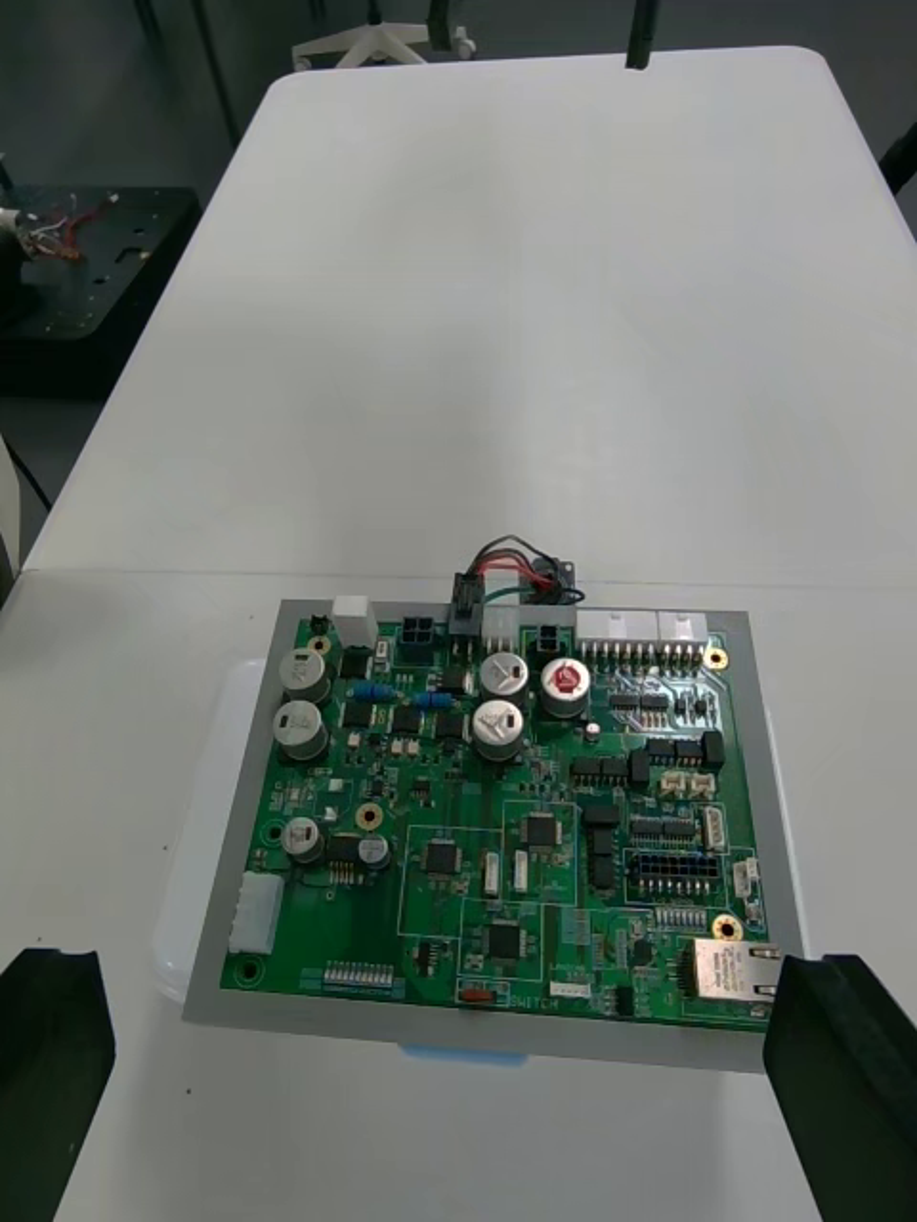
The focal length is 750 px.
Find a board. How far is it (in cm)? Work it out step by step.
Pixel: (621, 867)
Edges: (259, 804), (753, 833)
Size in pixels = √((753 − 259)² + (833 − 804)²) = 495 px
Physical size ≈ 17.2 cm
Distance = focal length × physical size / size in pixels = 750 × 17.2 / 495 = 26.1 cm
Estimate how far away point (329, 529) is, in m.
0.533
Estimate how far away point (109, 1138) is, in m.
0.339
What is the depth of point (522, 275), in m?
0.709
